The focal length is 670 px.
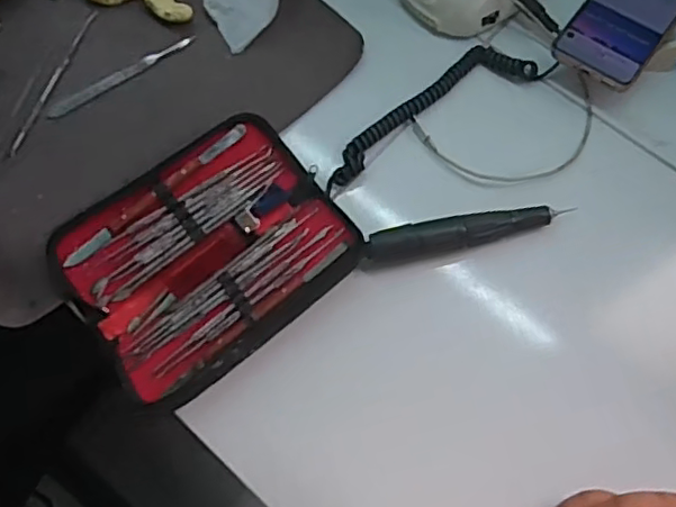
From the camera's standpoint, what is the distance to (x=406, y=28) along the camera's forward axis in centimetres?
59.4

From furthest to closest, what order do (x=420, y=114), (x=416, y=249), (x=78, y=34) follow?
1. (x=78, y=34)
2. (x=420, y=114)
3. (x=416, y=249)

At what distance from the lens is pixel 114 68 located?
1.979ft

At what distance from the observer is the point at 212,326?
0.505 m

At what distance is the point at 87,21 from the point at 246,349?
1.147 feet

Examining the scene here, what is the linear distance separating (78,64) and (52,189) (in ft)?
0.398

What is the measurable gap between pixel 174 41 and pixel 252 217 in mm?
202

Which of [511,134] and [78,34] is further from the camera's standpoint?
[78,34]

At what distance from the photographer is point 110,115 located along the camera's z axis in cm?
58.6

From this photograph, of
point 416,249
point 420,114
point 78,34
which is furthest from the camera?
point 78,34

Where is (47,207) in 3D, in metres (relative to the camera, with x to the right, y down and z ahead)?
(-0.226, -0.039, 0.560)

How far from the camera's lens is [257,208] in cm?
53.3

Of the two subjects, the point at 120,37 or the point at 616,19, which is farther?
the point at 120,37

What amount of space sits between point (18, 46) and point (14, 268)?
21.1 cm

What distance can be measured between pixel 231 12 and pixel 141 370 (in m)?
0.316

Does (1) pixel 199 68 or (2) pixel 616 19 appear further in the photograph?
(1) pixel 199 68

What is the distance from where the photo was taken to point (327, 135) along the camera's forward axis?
0.567 meters

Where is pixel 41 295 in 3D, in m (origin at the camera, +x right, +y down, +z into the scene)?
(-0.223, 0.029, 0.547)

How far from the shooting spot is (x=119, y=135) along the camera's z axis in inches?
22.74

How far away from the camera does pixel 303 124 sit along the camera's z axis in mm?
573

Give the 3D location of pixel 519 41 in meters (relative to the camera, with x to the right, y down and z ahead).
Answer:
(0.168, -0.197, 0.588)

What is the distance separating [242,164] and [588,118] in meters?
0.297

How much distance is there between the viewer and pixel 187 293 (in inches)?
20.67
